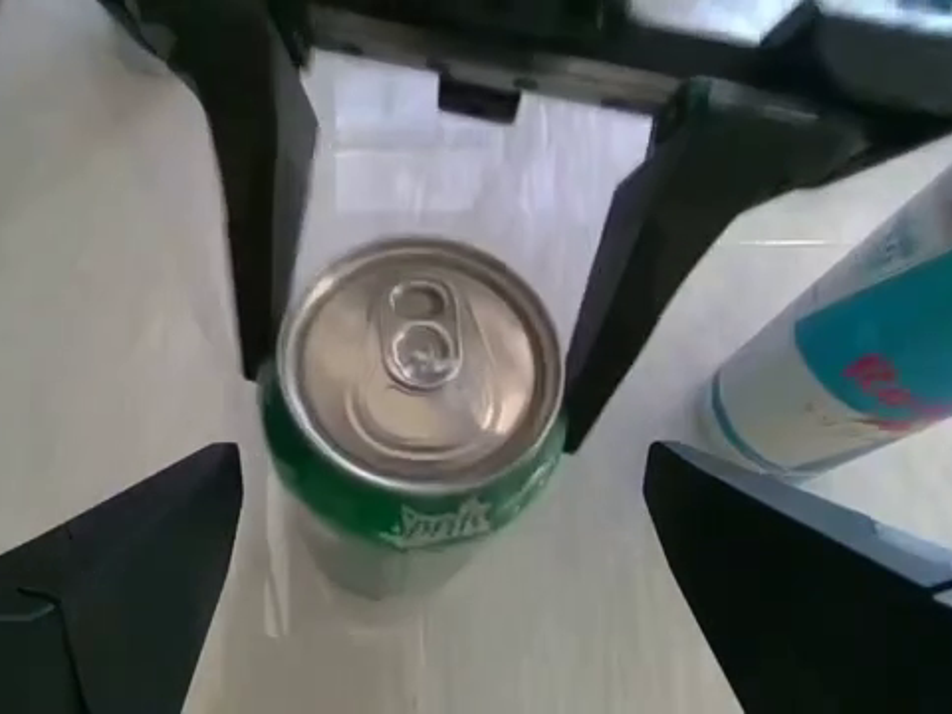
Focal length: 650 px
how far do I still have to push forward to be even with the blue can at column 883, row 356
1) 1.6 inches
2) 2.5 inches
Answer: 2) 2.5 inches
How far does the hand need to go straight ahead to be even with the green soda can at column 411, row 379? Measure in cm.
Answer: 1.6 centimetres
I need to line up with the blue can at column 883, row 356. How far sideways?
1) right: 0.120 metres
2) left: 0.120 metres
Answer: 1) right: 0.120 metres
